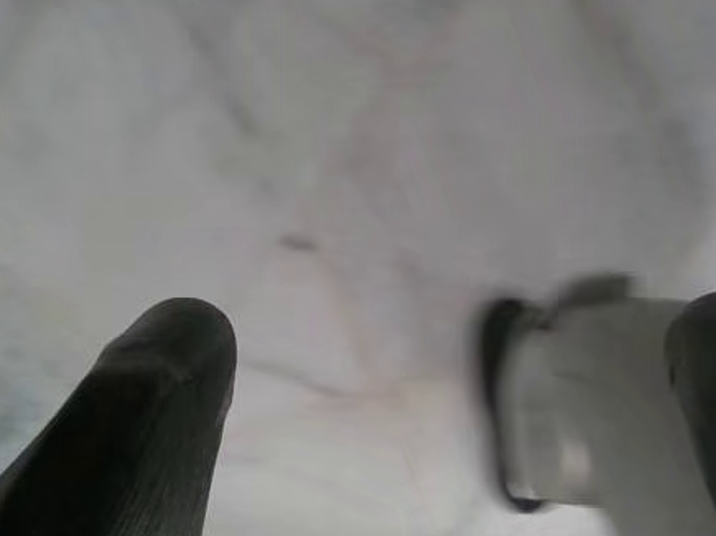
depth from camera for the spot at (x=446, y=392)
Report lengths in cm. Answer: ~62.2 centimeters
depth of the spot at (x=254, y=457)
Report lengths in cm. Answer: ~66.7 centimeters
Report the depth value at the spot at (x=155, y=471). Report lengths in cm. Answer: ~6.8 centimeters
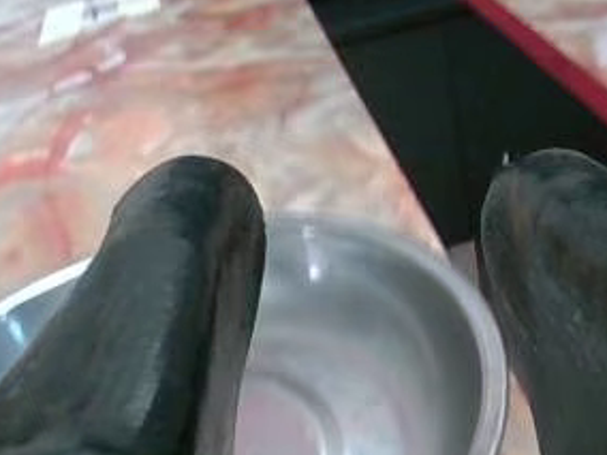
depth from camera for the spot at (x=496, y=204)
Report lengths in cm. Answer: ~9.7 centimeters
depth of the spot at (x=345, y=212)
Report lengths in cm. Answer: ~36.6 centimeters
Report the depth value at the spot at (x=454, y=426). Report lengths in cm. Answer: ~22.2 centimeters
